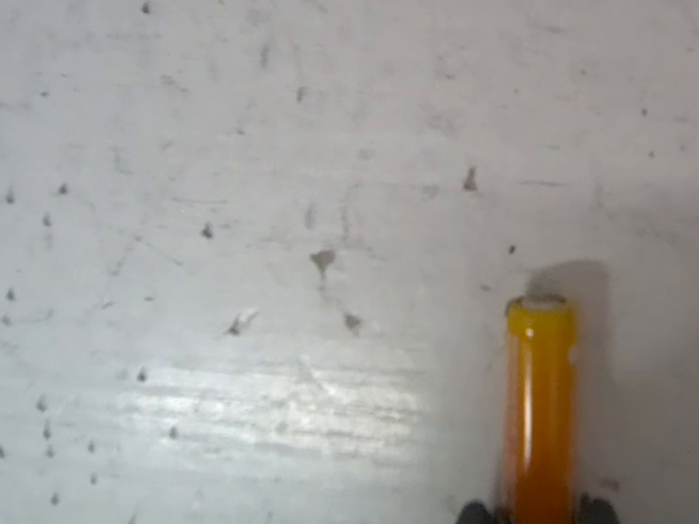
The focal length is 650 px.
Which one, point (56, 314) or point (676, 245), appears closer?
point (676, 245)

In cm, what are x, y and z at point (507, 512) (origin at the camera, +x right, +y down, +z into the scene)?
(2.3, 3.3, 9.6)

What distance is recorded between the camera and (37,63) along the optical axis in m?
0.115

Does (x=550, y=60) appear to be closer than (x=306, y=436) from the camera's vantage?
Yes

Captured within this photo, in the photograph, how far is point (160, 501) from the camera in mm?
122

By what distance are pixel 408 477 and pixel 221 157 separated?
54mm

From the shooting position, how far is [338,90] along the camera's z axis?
0.325 ft

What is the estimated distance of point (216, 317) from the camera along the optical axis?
0.369 ft

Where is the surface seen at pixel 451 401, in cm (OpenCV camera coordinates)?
(1.6, 1.9, 10.2)

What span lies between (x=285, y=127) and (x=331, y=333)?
3.0 centimetres

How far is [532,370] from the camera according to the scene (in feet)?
0.294

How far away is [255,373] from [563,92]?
0.062 m

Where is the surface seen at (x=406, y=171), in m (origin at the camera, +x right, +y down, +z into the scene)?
(0.009, -0.013, 0.098)

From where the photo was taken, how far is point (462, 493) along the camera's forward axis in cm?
10.4

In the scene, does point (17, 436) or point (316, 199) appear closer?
point (316, 199)

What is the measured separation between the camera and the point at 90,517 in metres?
0.126

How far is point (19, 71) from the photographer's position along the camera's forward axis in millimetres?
116

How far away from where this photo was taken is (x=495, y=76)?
9.1 centimetres

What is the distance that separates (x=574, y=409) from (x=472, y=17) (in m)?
0.054

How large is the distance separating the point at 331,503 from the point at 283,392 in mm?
18

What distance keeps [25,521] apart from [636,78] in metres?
0.117
